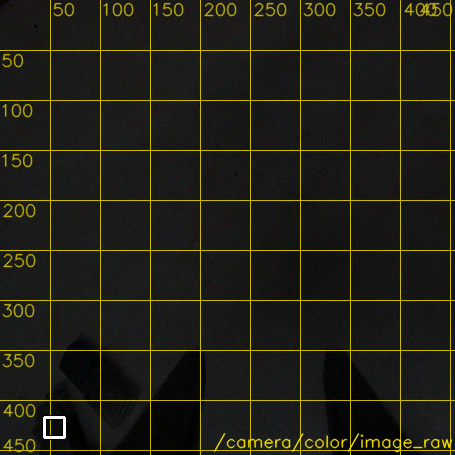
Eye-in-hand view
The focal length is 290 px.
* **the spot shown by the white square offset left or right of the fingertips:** Left by 11 centimeters.
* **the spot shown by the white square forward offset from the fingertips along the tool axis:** 3 centimeters.
